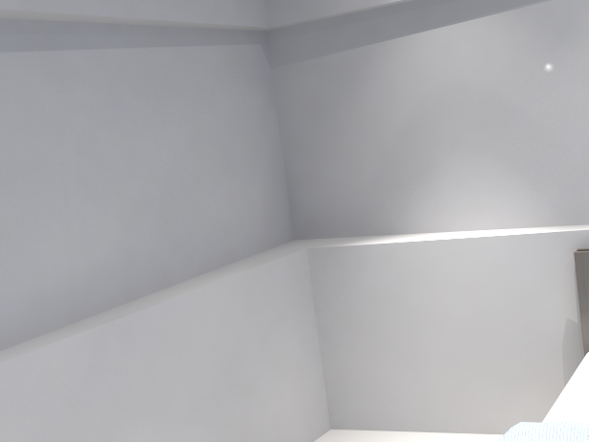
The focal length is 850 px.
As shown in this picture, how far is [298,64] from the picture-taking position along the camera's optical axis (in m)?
4.30

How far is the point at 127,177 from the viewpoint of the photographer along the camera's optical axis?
132 inches

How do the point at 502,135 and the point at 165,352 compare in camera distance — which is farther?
the point at 502,135

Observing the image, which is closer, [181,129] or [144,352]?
[144,352]

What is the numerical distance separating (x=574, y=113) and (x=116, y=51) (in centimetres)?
196

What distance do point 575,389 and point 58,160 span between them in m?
2.04

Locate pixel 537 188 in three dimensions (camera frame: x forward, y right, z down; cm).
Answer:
(383, 108, -15)

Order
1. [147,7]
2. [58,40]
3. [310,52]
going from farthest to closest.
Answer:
1. [310,52]
2. [147,7]
3. [58,40]

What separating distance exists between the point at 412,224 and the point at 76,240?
5.66 feet

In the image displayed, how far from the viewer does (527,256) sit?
3739 mm

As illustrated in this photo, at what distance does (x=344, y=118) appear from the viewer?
422 centimetres

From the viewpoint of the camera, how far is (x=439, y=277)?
3.90 metres

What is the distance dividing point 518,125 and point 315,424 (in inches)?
66.4

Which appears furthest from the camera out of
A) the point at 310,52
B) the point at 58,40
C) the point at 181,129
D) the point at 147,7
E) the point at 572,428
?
the point at 310,52

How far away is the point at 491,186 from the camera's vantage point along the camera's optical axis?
12.9 ft

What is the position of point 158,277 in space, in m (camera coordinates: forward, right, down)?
(3.50, -0.56, 0.23)

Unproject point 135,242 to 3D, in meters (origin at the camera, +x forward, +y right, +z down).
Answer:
(3.39, -0.64, 0.08)

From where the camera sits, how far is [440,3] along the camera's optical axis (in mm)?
3892

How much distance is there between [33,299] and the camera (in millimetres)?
2907

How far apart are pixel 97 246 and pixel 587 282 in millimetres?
1991

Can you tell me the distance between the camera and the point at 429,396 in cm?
401

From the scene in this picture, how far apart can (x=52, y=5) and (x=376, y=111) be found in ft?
5.84
